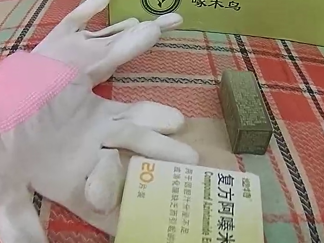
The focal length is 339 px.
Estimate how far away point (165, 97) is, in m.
0.241
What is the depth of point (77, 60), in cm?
22.2
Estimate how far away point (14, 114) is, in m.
0.165
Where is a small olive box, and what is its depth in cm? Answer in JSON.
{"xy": [246, 112], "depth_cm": 20.8}
